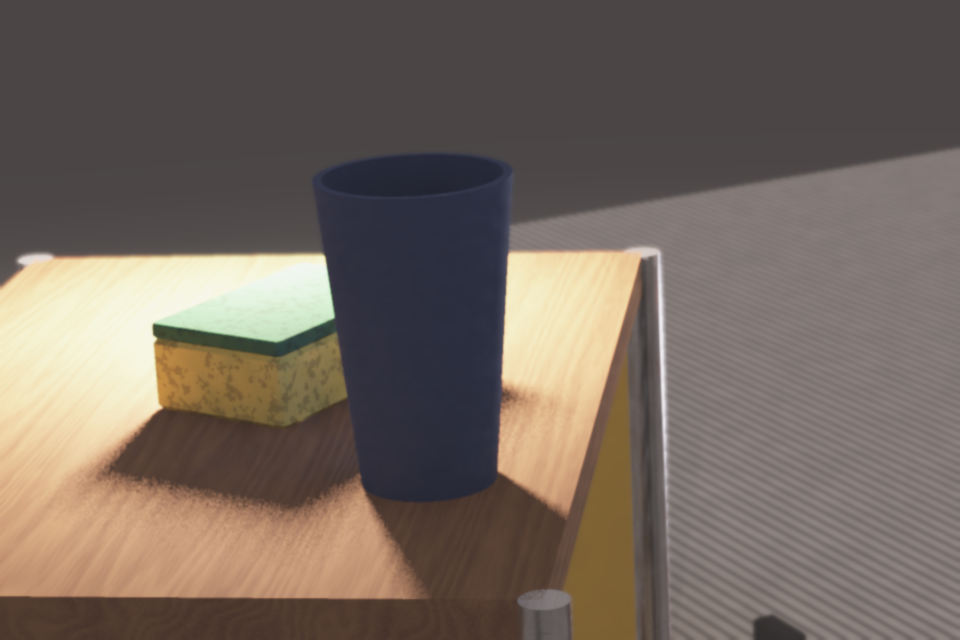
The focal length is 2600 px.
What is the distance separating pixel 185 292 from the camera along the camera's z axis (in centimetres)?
113.3

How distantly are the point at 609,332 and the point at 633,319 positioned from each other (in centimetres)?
7.1

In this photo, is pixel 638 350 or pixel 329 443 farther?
pixel 638 350

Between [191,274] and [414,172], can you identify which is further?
[191,274]

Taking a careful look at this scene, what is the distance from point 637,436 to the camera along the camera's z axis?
1.180m

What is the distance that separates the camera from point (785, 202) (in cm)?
647.8

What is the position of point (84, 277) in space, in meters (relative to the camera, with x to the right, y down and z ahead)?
(-0.178, -0.019, 1.166)

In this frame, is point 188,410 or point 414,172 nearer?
point 414,172

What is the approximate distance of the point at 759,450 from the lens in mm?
4707

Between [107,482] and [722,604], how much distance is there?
3193mm

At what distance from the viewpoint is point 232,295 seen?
0.997 metres

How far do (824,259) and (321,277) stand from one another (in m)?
5.002

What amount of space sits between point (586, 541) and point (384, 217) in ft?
9.191

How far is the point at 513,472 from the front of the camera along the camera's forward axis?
889 millimetres

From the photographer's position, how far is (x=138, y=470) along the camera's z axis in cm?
91.0

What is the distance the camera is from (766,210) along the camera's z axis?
6.409 m

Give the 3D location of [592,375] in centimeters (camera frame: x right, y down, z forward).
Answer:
(4.3, 2.1, 99.0)
